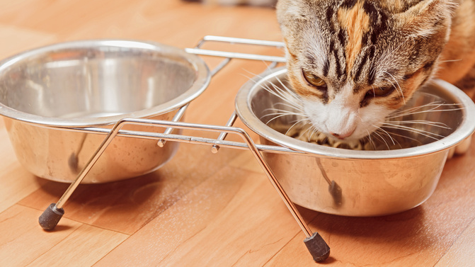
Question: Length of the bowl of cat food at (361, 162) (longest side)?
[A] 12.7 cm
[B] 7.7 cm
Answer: [A] 12.7 cm

